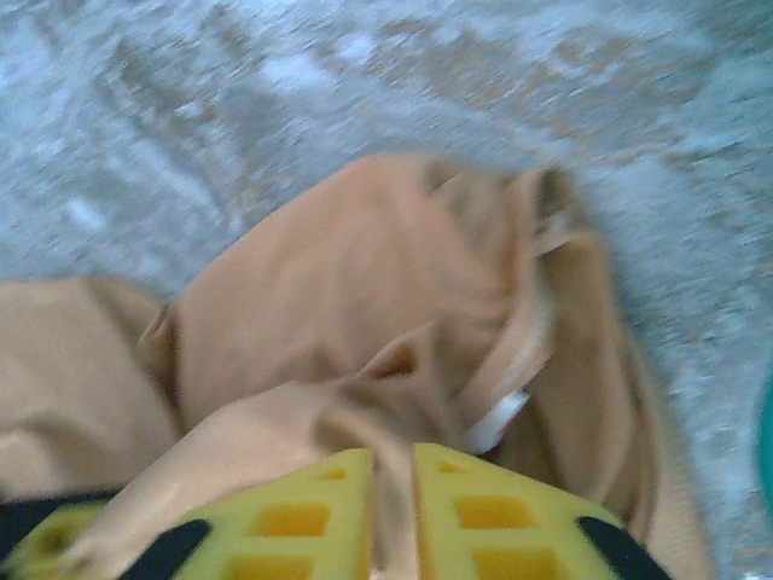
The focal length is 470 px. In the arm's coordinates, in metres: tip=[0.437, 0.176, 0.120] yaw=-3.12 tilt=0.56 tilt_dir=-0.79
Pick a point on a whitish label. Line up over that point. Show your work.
Whitish label: pixel (495, 425)
Where the gripper would land: (471, 390)
Gap right in the picture: about 0.008 m
Gap up in the picture: about -0.011 m
Picture right, in the arm's axes = (cos(yaw), sin(yaw)) = (cos(-3.12), sin(-3.12)) = (-1.000, -0.022)
Picture up, in the arm's axes = (-sin(yaw), cos(yaw)) = (0.022, -1.000)
Move = gap right * picture right + gap up * picture up = 0.008 * (-1.000, -0.022) + (-0.011) * (0.022, -1.000) = (-0.008, 0.011) m
New position = tip + move = (0.437, 0.176) + (-0.008, 0.011) = (0.429, 0.187) m
Length of the move = sqrt((-0.008)^2 + 0.011^2) = 0.014 m
Lined up to begin with (within 0.02 m)? 0.014 < 0.02, so yes
